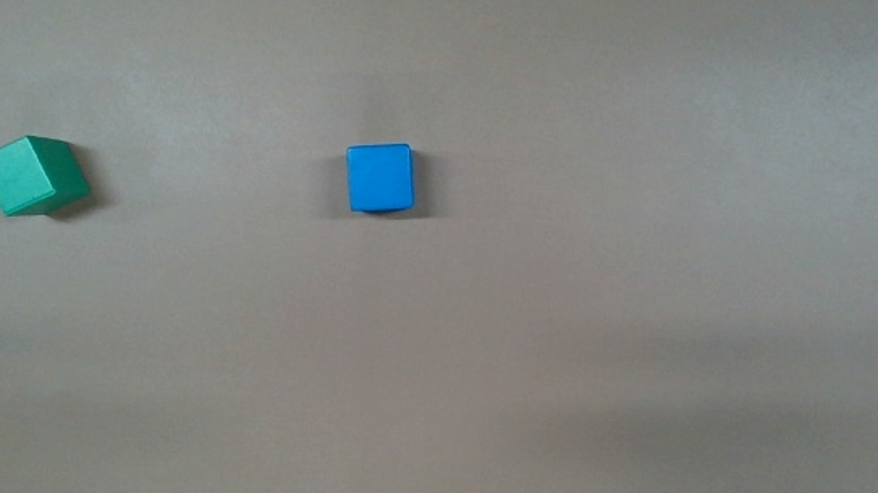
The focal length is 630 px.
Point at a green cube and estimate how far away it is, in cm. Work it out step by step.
Position in the image: (33, 176)
Opposite edges: (17, 141), (49, 210)
Apparent span = sqrt((49 - 17)**2 + (210 - 141)**2) = 76 px
True span ~ 5.7 cm
Distance from the camera = focal length * true span / apparent span = 630 * 5.7 / 76 = 47.2 cm
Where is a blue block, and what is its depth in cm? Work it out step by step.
Position in the image: (379, 168)
Opposite edges: (380, 146), (380, 210)
Apparent span = 210 - 146 = 64 px
True span ~ 4.8 cm
Distance from the camera = focal length * true span / apparent span = 630 * 4.8 / 64 = 47.2 cm
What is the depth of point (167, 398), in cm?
57.1
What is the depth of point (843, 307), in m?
0.541
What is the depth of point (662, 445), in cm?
56.5
